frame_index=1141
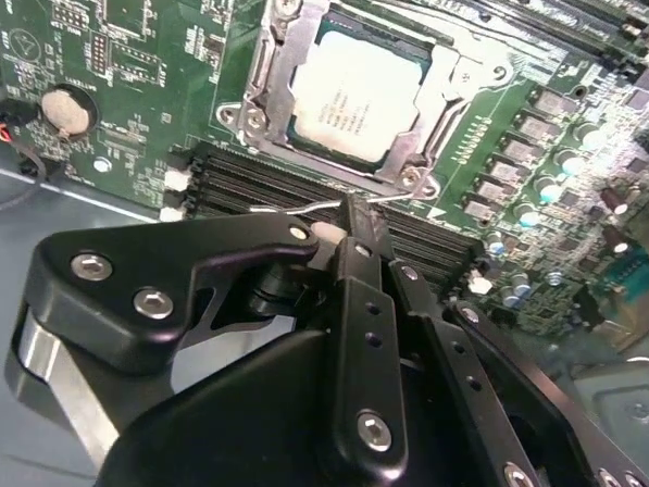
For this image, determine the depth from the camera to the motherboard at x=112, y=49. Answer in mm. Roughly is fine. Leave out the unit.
173
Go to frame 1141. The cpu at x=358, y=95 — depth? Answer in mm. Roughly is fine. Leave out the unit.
166
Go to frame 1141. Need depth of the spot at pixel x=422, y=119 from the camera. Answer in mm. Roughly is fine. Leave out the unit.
170
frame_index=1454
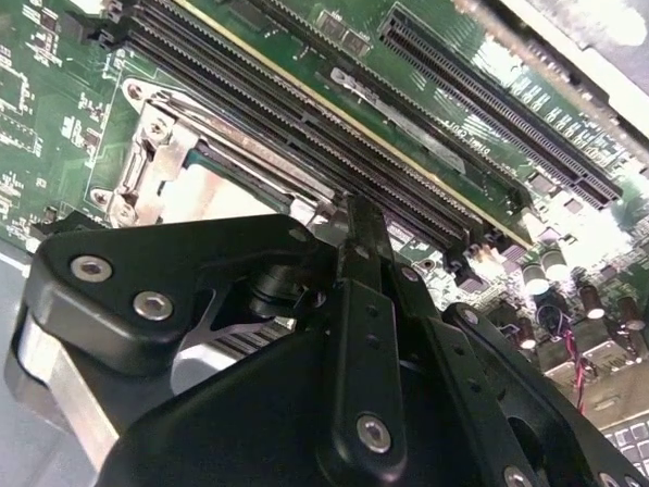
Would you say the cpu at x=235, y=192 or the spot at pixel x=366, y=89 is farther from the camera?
cpu at x=235, y=192
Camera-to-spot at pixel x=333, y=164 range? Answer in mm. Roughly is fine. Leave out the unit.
151
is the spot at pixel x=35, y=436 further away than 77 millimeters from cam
Yes.
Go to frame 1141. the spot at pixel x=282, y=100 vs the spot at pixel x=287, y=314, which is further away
spot at pixel x=282, y=100
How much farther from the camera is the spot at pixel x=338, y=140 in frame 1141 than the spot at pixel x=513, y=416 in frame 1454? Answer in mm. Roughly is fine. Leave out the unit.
80
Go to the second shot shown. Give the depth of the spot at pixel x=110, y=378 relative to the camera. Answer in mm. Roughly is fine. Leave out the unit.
69
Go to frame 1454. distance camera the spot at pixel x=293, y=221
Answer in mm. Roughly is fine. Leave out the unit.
123
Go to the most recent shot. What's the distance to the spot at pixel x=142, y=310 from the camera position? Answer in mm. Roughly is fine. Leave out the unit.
70
